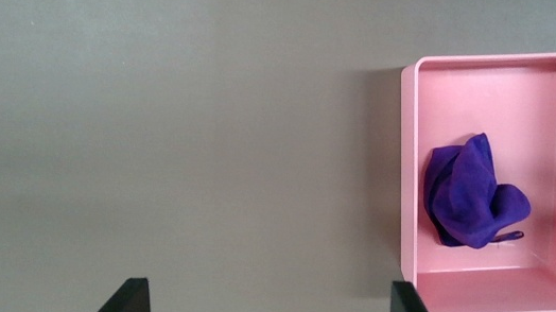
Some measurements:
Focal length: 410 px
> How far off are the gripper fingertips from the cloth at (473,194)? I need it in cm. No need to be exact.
About 40 centimeters
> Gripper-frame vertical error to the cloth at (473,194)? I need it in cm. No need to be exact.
4 centimeters down
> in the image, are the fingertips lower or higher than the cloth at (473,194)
Lower
